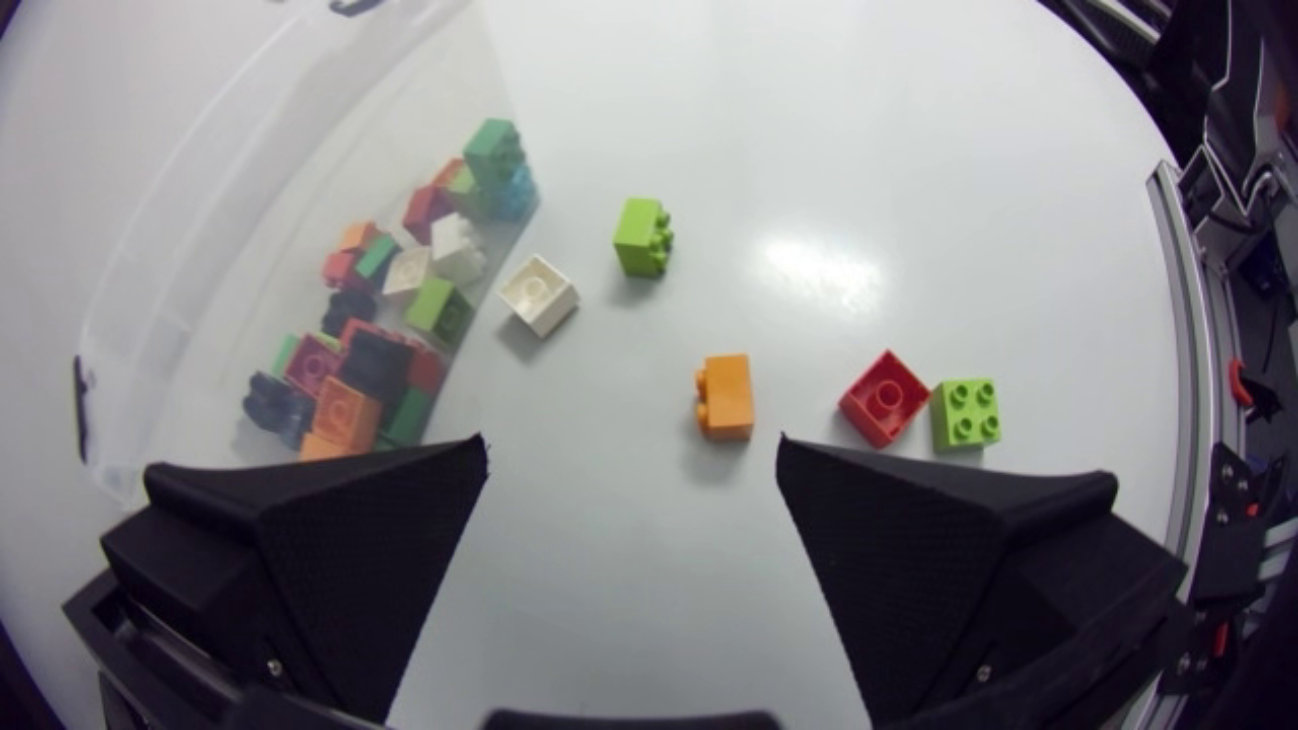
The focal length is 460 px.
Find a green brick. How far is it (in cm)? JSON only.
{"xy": [962, 404], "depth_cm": 17.3}
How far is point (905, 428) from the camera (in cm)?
19.2
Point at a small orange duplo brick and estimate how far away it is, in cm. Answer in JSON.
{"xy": [723, 382], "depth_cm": 19.1}
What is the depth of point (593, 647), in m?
0.178
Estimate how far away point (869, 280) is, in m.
0.229
